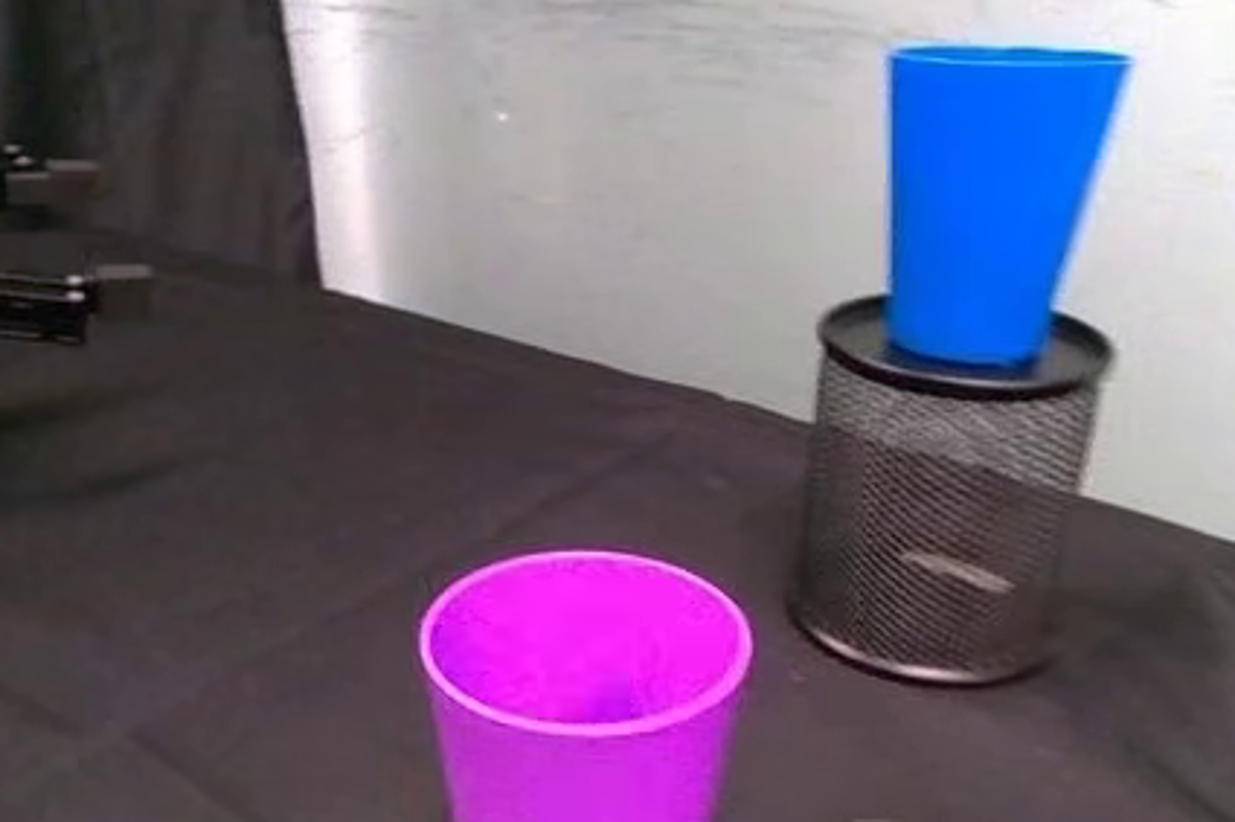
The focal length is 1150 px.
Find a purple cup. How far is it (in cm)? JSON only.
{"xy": [585, 672], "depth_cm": 25.4}
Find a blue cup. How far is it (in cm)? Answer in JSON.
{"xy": [998, 129], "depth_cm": 29.2}
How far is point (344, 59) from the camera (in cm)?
105.6
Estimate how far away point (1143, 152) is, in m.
0.668
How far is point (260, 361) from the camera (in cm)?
60.9
